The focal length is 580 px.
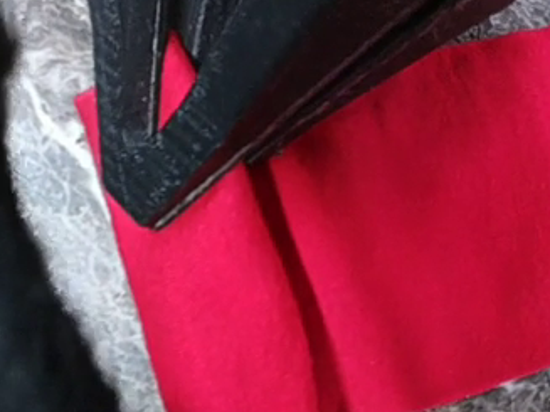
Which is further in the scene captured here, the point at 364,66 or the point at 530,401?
the point at 530,401

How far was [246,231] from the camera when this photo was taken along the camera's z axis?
0.329 feet

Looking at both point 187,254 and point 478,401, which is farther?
point 478,401

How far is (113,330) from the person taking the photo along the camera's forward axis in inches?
4.67

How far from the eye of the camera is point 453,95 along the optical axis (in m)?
0.124

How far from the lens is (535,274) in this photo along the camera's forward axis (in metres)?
0.122

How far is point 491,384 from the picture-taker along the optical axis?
4.68 inches

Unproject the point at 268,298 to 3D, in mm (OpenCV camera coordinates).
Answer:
(-1, 16, 98)

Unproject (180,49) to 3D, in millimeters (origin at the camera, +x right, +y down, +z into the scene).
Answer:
(-17, -29, 103)

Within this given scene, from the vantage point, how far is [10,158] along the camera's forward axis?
12.2 cm

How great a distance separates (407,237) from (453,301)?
0.017 meters

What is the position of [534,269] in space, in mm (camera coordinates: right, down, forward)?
(59, 14, 122)

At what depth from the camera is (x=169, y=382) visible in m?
0.098

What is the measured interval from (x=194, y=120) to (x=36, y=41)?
0.066 m

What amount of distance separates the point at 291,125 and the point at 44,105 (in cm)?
6.3

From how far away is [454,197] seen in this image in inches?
4.79

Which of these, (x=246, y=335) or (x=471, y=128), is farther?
(x=471, y=128)

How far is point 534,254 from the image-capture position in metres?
0.123

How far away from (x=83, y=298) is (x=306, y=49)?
0.258ft

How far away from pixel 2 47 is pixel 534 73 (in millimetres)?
127

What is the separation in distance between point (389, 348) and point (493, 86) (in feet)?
0.211
